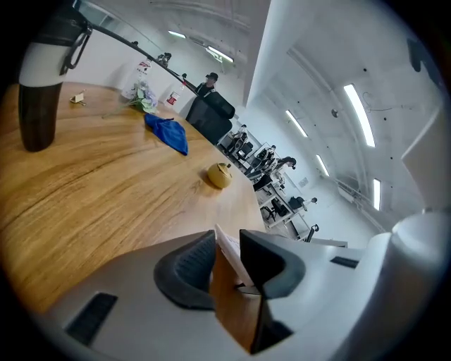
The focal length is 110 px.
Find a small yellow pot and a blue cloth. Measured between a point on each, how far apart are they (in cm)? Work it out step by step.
Small yellow pot: at (220, 175), depth ≈ 36.1 cm
Blue cloth: at (171, 133), depth ≈ 36.6 cm
Difference in the image plane ≈ 25.1 cm
Depth difference = 36.6 - 36.1 = 0.5 cm
Total distance = √(difference in the image plane² + depth difference²) = √(25.1² + 0.5²) = 25.1 cm
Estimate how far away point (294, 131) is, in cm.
393.1
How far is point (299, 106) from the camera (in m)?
2.722
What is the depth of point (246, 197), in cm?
54.7
